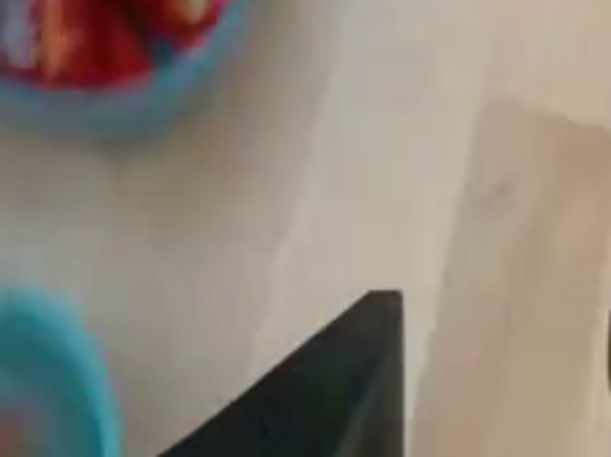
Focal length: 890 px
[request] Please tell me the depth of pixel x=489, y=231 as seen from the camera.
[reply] 25.4 cm
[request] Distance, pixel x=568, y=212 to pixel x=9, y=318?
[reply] 15.5 cm
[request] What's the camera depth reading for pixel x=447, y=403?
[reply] 24.5 cm
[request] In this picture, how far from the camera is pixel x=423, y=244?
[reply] 25.2 cm
